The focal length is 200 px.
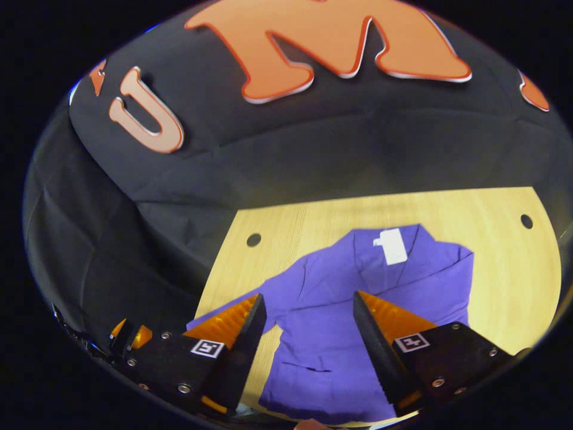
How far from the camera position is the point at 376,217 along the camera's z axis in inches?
18.41

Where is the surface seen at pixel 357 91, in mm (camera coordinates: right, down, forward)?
(99, -212, 213)

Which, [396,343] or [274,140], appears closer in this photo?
[396,343]

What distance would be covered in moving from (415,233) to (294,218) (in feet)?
1.160

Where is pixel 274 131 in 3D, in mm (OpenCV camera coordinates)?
(-26, -179, 331)

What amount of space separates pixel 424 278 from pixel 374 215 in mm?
232

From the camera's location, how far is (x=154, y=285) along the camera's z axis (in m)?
0.672

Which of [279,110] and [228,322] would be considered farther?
[279,110]

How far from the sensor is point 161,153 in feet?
1.381

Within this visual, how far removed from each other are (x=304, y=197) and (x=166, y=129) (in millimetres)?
442

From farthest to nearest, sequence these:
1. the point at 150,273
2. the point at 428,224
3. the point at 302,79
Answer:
the point at 150,273, the point at 428,224, the point at 302,79

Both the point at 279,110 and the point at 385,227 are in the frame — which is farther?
the point at 385,227

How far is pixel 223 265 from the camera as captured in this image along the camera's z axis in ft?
1.917

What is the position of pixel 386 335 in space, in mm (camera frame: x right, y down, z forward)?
(50, 71, 69)

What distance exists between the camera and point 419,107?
20.2cm

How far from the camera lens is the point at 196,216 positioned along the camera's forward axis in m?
0.745

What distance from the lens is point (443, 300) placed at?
0.240 meters

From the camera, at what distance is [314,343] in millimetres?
290

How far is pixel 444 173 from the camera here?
1.071ft

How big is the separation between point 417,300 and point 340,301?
16.0 cm

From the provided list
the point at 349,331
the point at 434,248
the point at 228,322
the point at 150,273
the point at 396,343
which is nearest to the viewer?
the point at 396,343

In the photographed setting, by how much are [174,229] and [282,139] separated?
67.0 centimetres

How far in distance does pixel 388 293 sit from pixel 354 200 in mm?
322
